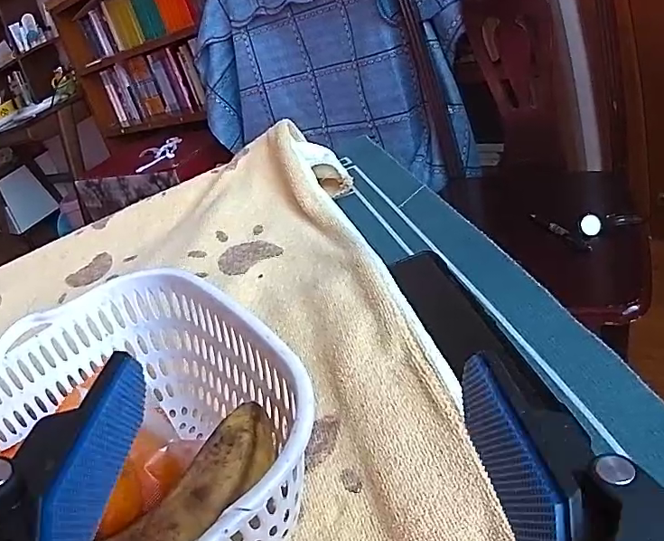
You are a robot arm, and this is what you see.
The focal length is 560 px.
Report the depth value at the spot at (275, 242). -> 1.3 feet.
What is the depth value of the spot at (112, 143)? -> 6.4 feet.
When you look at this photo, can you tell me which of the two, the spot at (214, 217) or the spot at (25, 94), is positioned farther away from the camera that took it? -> The spot at (25, 94).
